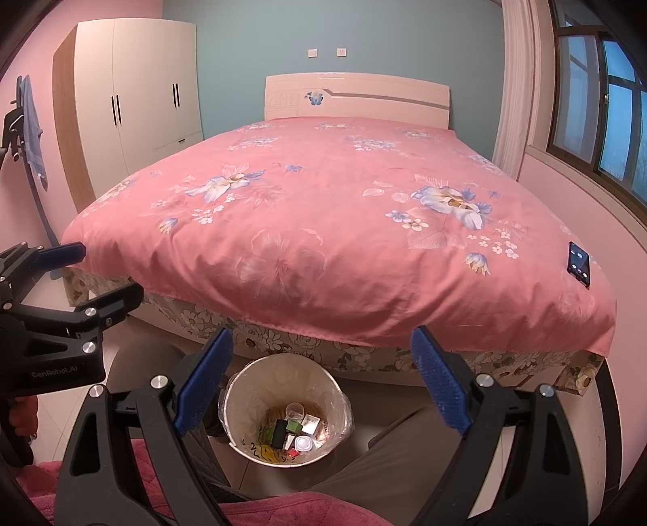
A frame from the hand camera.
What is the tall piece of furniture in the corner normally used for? It is a wardrobe, normally used for storing clothes.
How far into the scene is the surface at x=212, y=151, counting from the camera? It's 1.050 metres away.
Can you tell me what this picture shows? A gripper with blue-padded jaws is held over a lined bin with some rubbish in it, in a bedroom with a large flower-patterned bed, a wardrobe and a window.
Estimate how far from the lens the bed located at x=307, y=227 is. The depth is 0.429 metres.
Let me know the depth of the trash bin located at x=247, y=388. I'd say 0.490 metres.
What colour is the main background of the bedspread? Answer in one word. Pink
